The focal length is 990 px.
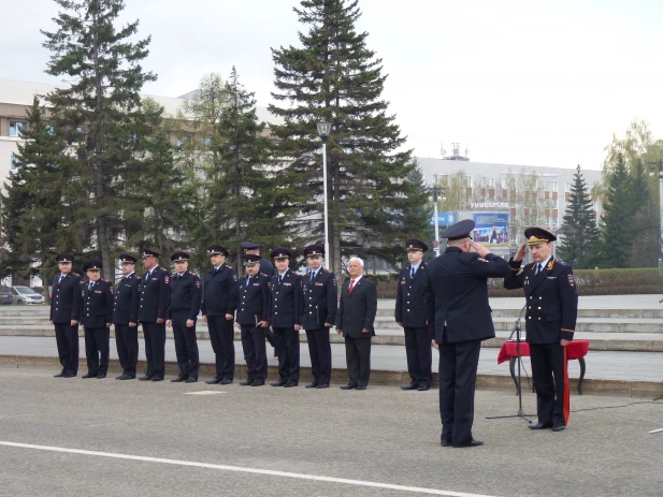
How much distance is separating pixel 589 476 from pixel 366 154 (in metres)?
43.4

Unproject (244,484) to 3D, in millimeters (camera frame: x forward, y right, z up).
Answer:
(7214, -637, -1731)

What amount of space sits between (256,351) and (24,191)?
48.9 m

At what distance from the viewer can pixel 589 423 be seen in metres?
10.0

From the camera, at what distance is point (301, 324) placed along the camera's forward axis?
14.7 m

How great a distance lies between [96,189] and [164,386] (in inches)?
1541

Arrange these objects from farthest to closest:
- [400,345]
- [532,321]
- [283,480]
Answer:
[400,345] > [532,321] > [283,480]

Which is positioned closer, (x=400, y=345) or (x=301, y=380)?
(x=301, y=380)

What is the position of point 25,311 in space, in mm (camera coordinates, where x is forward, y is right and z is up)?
(50148, -15591, -3228)

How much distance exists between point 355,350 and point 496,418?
3753 millimetres

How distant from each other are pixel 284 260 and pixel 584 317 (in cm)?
1729

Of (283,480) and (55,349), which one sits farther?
(55,349)

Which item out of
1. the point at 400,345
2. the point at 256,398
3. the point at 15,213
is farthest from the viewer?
the point at 15,213

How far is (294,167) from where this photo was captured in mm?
51593

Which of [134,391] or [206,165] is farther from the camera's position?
[206,165]

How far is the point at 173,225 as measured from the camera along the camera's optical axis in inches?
2179

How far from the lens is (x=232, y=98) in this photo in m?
57.7

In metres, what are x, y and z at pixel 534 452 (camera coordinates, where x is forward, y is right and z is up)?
(8.38, 1.73, -1.74)

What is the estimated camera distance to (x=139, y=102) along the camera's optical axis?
174 feet

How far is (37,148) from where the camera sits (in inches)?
2294

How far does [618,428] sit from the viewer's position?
31.5 ft

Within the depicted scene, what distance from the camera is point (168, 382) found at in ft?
51.8

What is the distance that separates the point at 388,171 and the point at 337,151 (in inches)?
110
